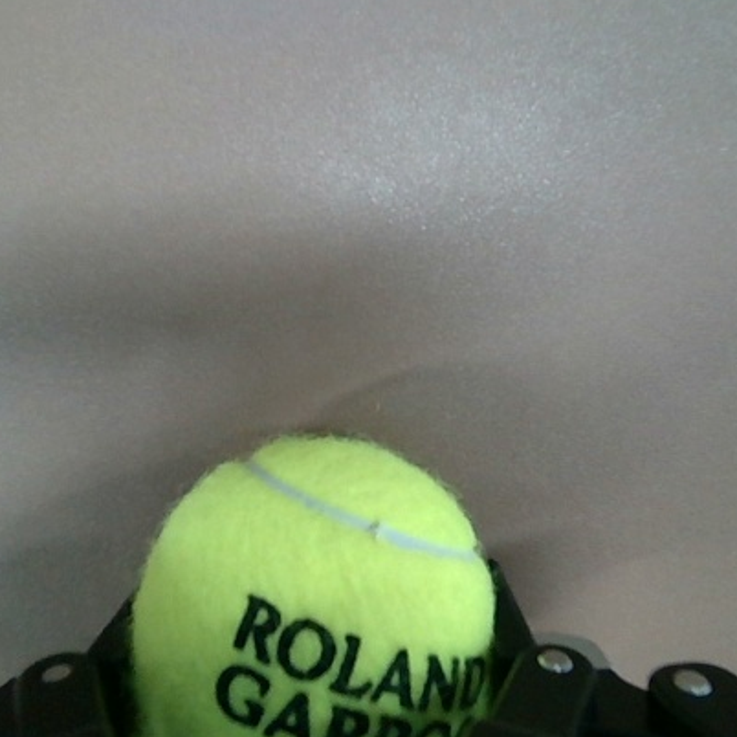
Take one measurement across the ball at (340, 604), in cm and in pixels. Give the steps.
Real size ≈ 6.3 cm
Edge pixels: (134, 604), (494, 604)
Apparent size = 494 - 134 = 360 px
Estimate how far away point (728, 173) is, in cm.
15.7
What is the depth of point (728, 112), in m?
0.155
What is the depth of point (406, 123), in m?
0.150
